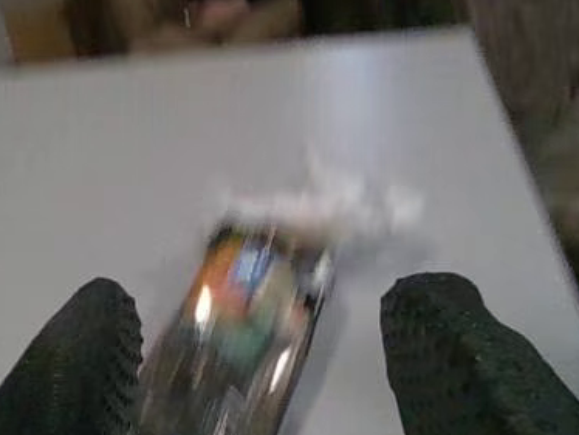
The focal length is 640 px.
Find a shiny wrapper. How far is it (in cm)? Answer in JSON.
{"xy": [242, 352], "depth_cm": 22.9}
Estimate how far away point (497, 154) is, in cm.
36.4
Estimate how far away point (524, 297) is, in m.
0.271
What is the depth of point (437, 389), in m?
0.082
